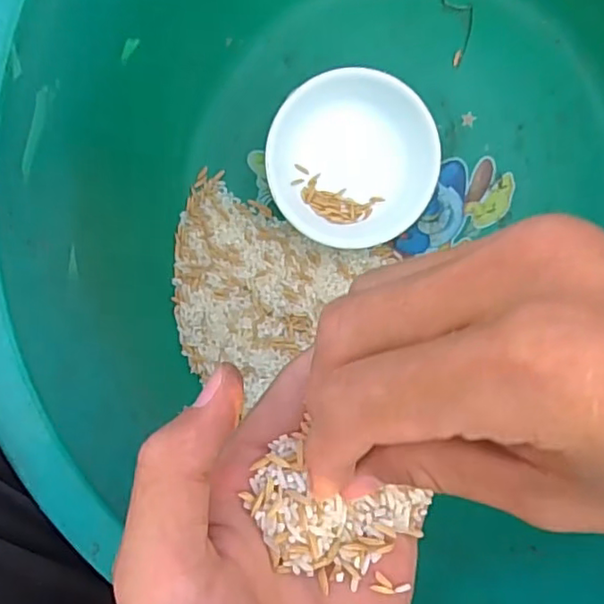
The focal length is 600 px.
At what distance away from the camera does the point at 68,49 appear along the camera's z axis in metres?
0.205

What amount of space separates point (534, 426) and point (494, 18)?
27.0 cm

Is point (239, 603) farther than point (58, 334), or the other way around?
point (58, 334)

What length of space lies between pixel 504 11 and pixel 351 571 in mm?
280

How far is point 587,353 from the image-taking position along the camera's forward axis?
0.105 meters

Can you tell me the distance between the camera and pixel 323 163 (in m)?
0.322

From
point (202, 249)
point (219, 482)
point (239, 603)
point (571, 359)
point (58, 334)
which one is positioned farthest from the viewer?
point (202, 249)

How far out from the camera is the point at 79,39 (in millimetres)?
211

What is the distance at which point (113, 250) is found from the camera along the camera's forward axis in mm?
267

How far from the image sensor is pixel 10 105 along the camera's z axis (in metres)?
0.179

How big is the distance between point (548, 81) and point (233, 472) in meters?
0.264

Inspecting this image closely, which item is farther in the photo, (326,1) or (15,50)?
(326,1)

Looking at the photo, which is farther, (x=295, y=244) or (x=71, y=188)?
(x=295, y=244)

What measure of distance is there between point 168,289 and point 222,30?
13.2cm

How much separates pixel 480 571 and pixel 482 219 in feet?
0.595

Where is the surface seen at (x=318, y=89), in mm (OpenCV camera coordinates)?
(8, -104, 293)

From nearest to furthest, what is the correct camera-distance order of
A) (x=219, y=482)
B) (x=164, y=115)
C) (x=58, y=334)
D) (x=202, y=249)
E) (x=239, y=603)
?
(x=239, y=603) < (x=219, y=482) < (x=58, y=334) < (x=164, y=115) < (x=202, y=249)

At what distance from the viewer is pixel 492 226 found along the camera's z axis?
335mm

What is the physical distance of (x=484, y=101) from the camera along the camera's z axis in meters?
0.322

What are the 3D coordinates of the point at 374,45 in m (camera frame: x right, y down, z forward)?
(0.038, -0.136, 0.317)

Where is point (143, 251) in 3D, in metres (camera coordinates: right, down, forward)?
(-0.078, -0.025, 0.295)

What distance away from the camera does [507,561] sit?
0.263 metres

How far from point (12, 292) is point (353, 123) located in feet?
0.618
